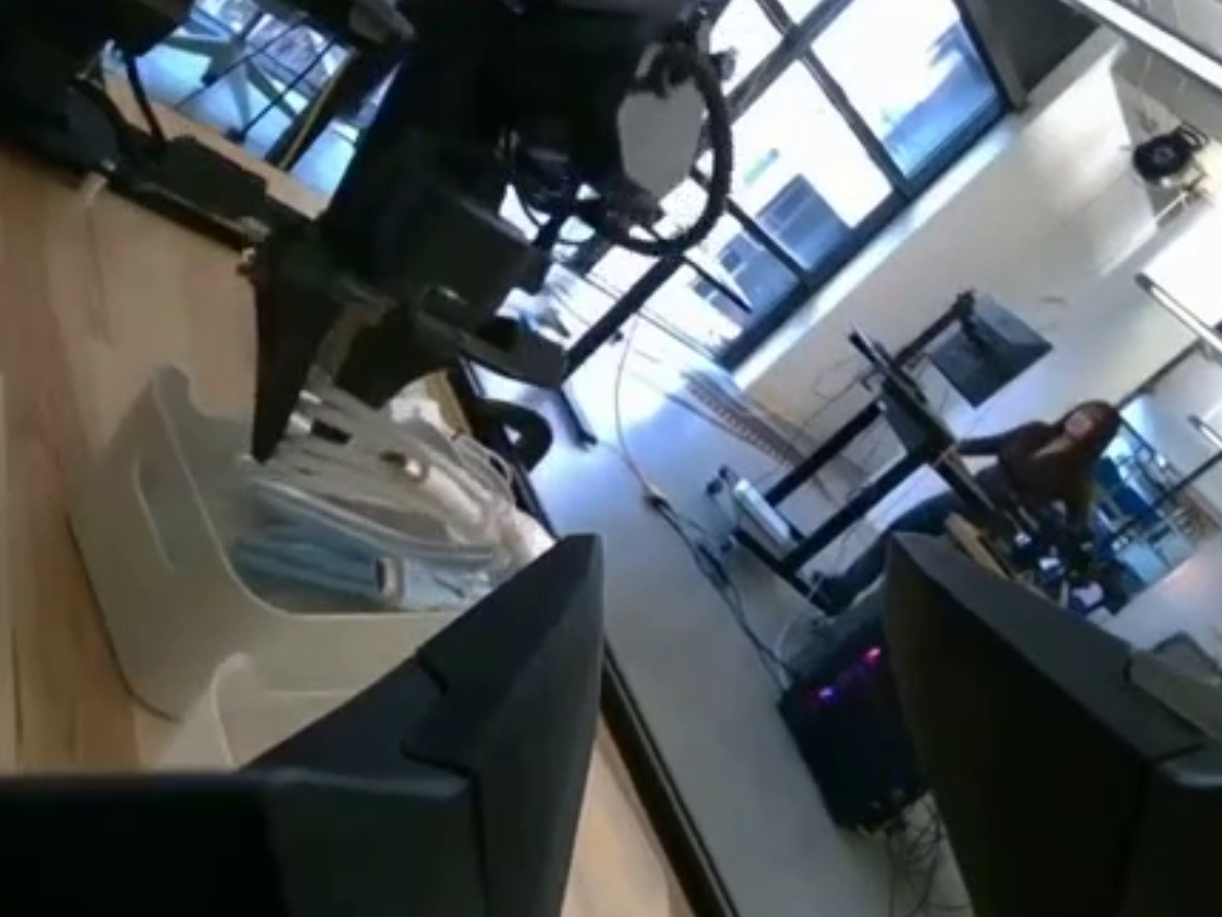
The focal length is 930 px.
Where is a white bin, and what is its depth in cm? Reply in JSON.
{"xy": [160, 508], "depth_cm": 37.5}
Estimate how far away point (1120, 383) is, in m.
4.840
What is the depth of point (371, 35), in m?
1.020
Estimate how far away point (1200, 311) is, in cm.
480.1
